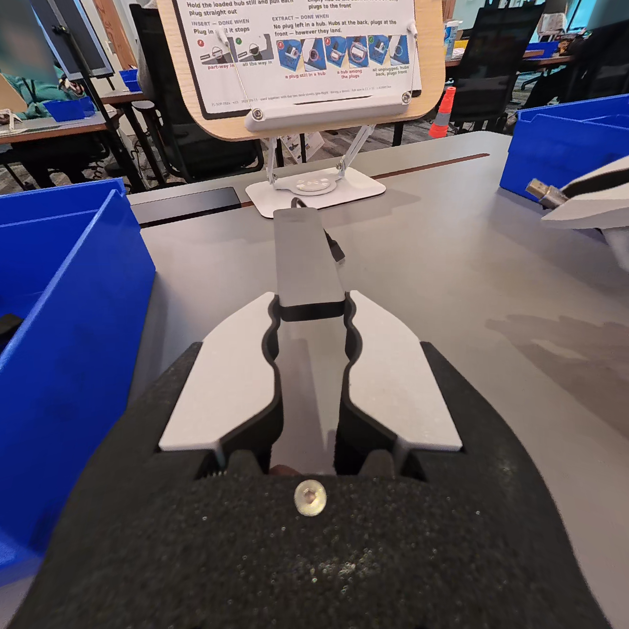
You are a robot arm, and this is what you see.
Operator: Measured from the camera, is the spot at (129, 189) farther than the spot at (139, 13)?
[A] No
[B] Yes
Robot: B
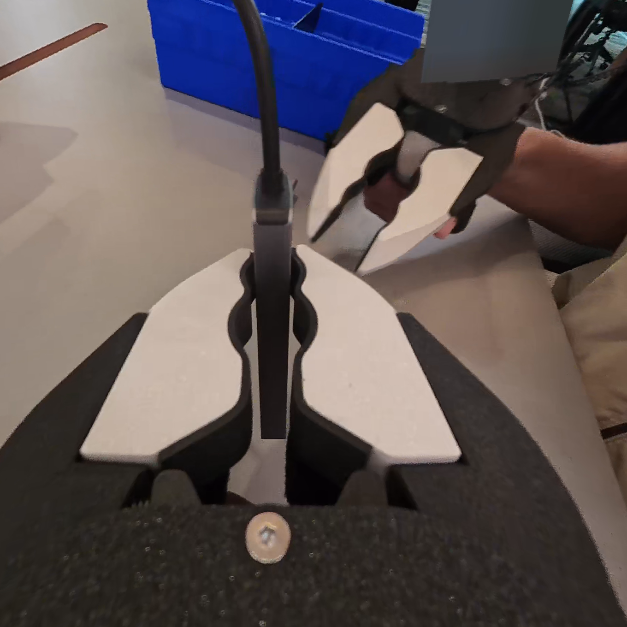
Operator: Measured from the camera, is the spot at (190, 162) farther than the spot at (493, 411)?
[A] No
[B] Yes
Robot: B
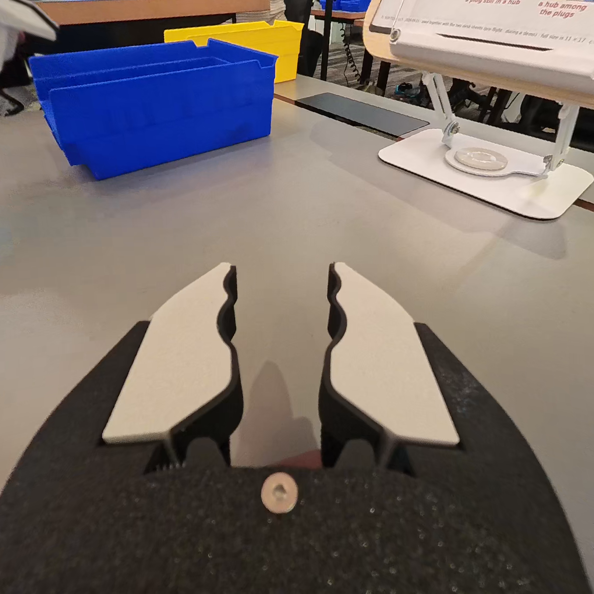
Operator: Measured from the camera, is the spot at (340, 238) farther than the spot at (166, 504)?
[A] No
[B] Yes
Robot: B
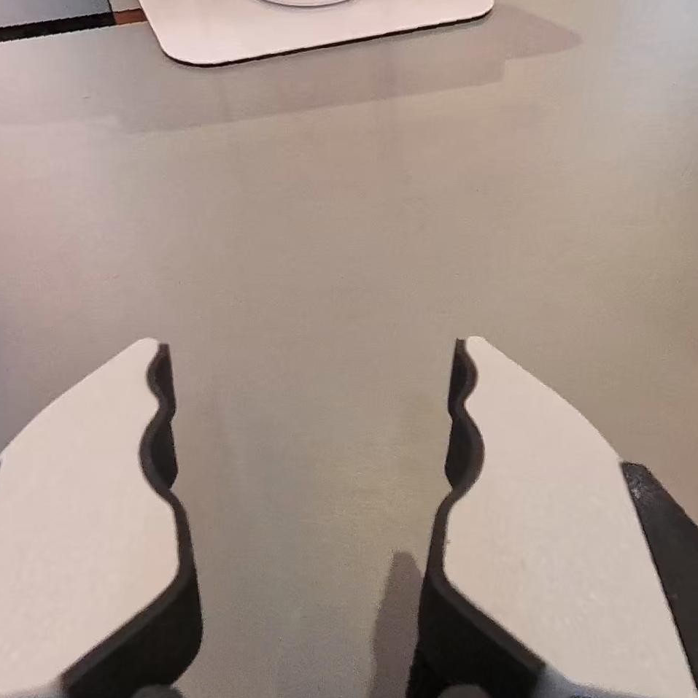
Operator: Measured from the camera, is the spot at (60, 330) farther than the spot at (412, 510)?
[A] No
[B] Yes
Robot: B
